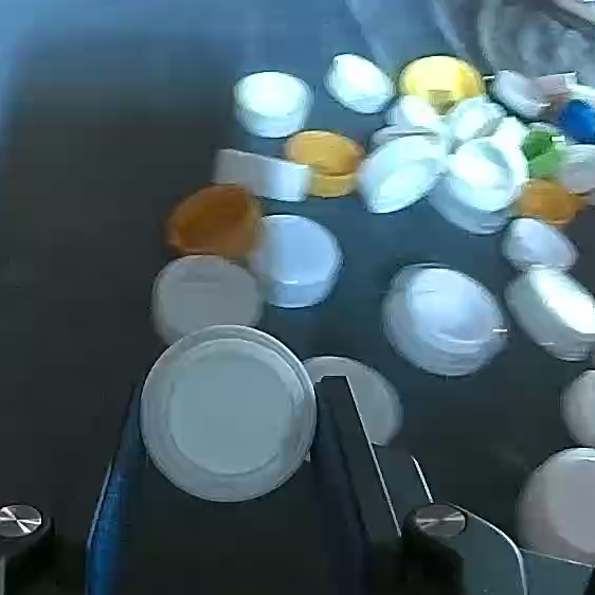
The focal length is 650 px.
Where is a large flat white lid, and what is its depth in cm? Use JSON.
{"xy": [228, 413], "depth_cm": 11.1}
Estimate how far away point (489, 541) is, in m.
0.072
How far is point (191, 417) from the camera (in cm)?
11.1
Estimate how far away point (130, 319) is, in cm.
18.7
